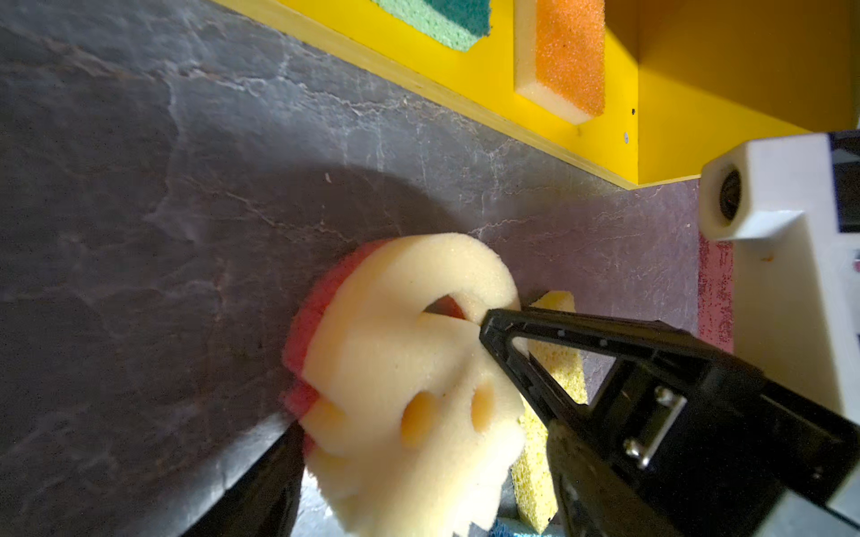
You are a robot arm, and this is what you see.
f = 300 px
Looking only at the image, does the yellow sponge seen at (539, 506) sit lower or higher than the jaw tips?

In the image, the yellow sponge seen at (539, 506) appears lower than the jaw tips.

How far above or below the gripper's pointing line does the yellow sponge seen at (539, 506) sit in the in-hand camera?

Nudge it 11.8 cm down.

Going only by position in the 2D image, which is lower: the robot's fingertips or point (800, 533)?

Point (800, 533) is lower in the 2D image.

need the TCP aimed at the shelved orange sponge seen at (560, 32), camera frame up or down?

Nudge it up.

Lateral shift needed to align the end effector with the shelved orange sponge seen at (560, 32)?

That's 7.7 cm right.

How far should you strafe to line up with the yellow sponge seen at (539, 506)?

Best guess: 7.0 cm right.

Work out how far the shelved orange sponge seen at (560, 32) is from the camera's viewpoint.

Around 16.8 cm.

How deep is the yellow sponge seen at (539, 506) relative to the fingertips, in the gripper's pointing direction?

I'd say 4.2 cm.

